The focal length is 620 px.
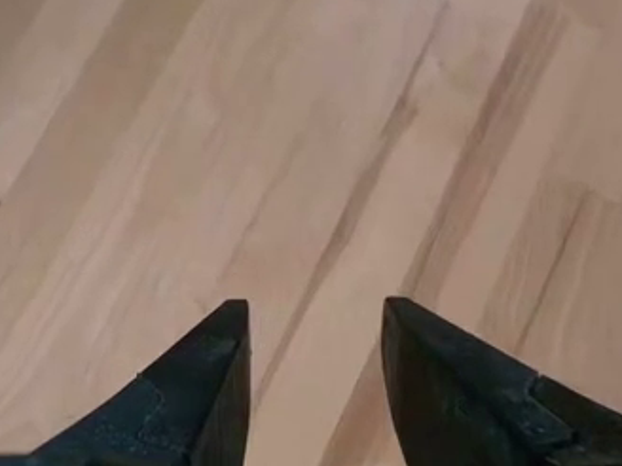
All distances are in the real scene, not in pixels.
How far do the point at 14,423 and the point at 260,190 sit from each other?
0.623 feet

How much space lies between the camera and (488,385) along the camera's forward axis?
7.4cm

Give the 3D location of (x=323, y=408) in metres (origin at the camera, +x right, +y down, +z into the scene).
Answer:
(0.006, 0.095, 0.334)

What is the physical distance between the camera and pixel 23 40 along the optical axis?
14.86 inches

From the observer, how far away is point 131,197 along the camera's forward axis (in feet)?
1.172

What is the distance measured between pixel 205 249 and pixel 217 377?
0.283 meters

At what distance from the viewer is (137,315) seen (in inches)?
13.47

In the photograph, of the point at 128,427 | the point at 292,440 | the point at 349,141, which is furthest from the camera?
the point at 349,141

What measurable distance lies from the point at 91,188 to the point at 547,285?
268 millimetres

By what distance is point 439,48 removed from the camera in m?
0.381

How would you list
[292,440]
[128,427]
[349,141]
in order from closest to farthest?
[128,427] < [292,440] < [349,141]

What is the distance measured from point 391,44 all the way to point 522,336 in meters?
0.188

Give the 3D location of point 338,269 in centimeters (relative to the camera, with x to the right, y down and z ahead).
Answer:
(1.5, 2.1, 35.0)

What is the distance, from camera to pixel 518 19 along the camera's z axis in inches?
15.18

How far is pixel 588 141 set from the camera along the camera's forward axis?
0.370 m

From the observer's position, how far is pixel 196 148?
1.195ft

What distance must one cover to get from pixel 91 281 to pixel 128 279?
2.1 cm

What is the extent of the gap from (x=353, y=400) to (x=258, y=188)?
0.429 ft

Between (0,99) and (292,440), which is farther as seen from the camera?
(0,99)

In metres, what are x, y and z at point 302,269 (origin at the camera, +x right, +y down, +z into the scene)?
(-0.006, 0.021, 0.350)

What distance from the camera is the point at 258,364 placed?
1.109 ft

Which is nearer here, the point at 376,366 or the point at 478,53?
the point at 376,366
